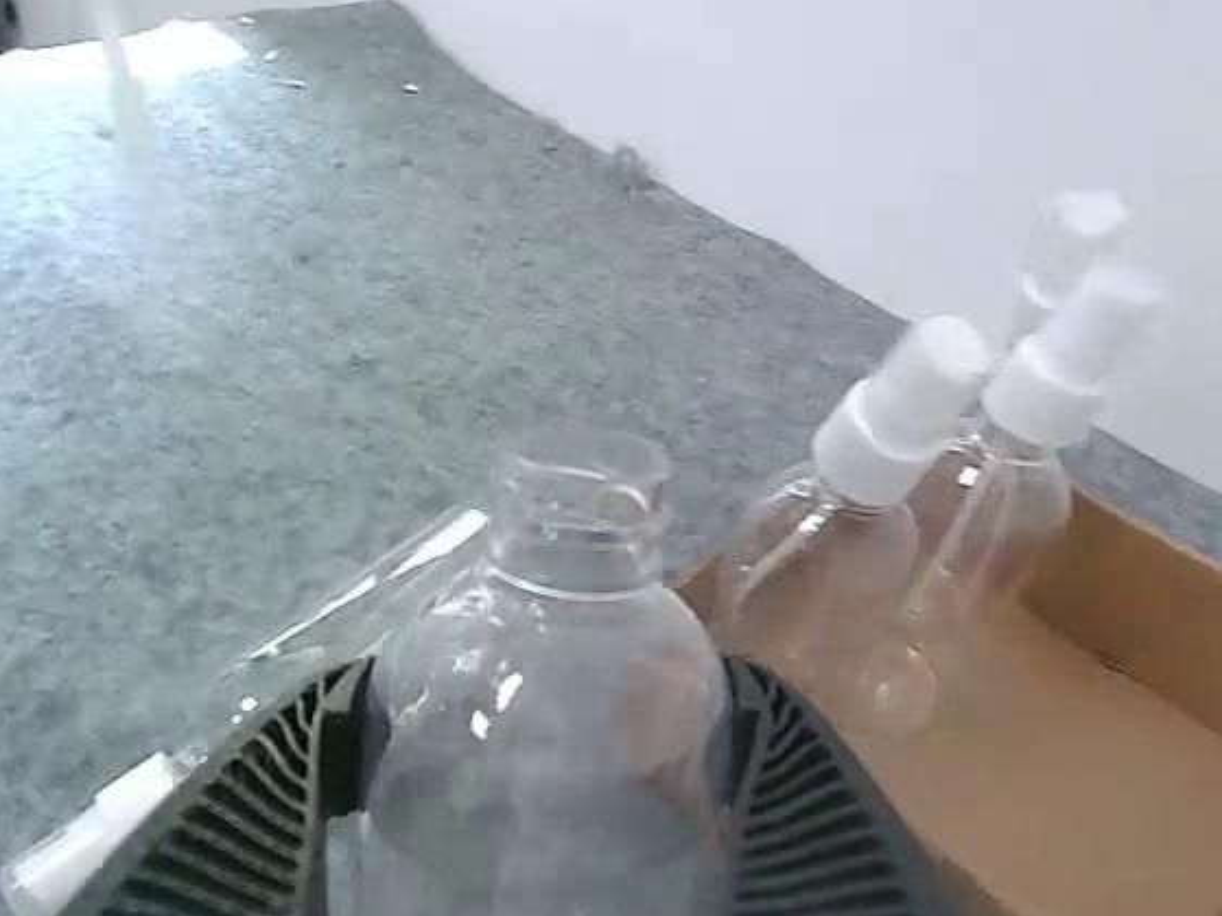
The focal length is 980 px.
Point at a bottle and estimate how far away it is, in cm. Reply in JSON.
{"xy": [549, 702], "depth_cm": 11.1}
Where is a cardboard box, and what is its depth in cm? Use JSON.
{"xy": [1063, 801], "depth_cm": 28.4}
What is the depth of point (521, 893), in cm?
11.2
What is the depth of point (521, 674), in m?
0.112
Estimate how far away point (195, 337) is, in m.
0.365
